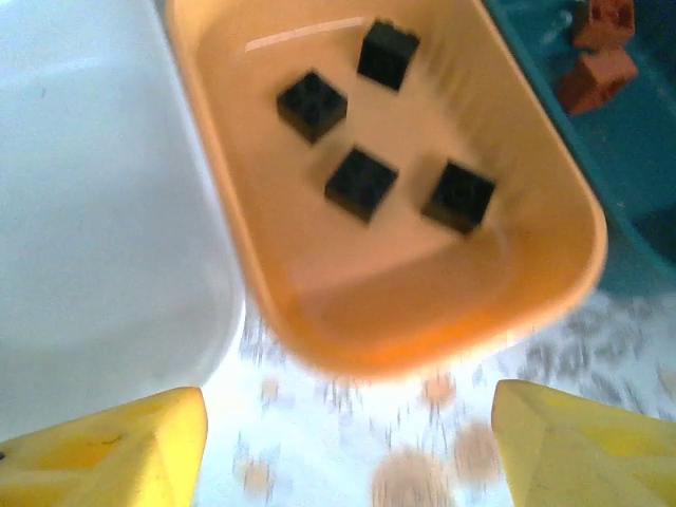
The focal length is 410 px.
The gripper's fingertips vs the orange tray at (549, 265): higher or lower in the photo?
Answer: lower
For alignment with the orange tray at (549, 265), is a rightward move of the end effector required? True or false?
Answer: true
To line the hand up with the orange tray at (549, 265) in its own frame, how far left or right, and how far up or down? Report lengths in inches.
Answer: 4 in to the right and 1 in down
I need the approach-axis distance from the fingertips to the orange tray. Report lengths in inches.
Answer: 5 in
